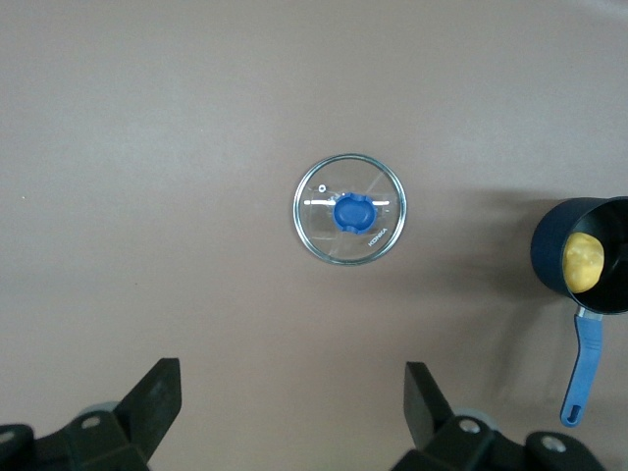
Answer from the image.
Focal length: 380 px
Along the camera axes (x right, y up, z backward), how far is the blue knob from the camera in each direction? Give signed values in millimetres. (50, 38, -532)
x, y, z in millimetres of the potato relative to the camera (x right, y up, z backward)? (392, -32, -553)
